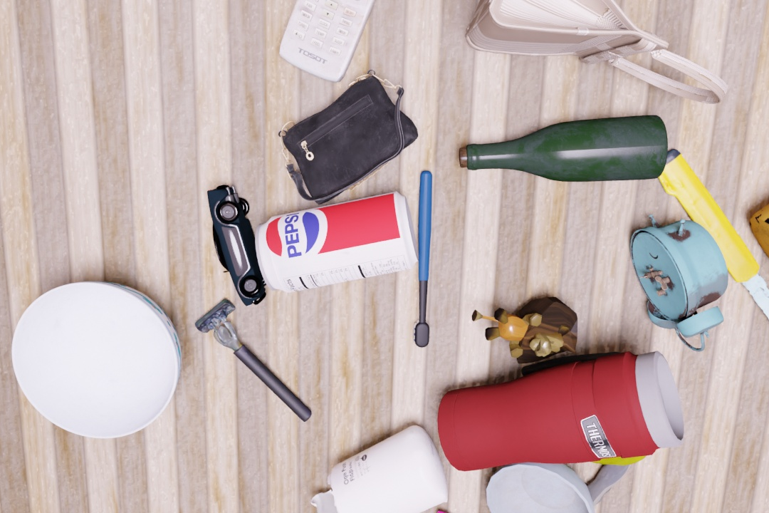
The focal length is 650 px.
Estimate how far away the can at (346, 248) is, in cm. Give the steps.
Edges: (257, 261), (413, 230)
Real span across the line of sight: about 14.2 cm
Span in the image = sqrt((413 - 257)^2 + (261 - 230)^2) = 159 px
Depth = focal length * real span / span in the image = 650 * 14.2 / 159 = 58.1 cm
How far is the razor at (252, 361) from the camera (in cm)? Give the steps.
Edges: (201, 316), (311, 413)
Real span across the line of sight: about 14.2 cm
Span in the image = sqrt((311 - 201)^2 + (413 - 316)^2) = 147 px
Depth = focal length * real span / span in the image = 650 * 14.2 / 147 = 62.8 cm
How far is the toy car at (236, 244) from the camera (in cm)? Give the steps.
Edges: (224, 185), (247, 305)
Real span across the line of sight: about 11.2 cm
Span in the image = sqrt((247 - 224)^2 + (305 - 185)^2) = 122 px
Depth = focal length * real span / span in the image = 650 * 11.2 / 122 = 59.7 cm
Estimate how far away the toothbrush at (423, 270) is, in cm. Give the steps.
Edges: (425, 170), (421, 347)
Real span across the line of sight: about 16.7 cm
Span in the image = sqrt((425 - 421)^2 + (347 - 170)^2) = 177 px
Depth = focal length * real span / span in the image = 650 * 16.7 / 177 = 61.3 cm
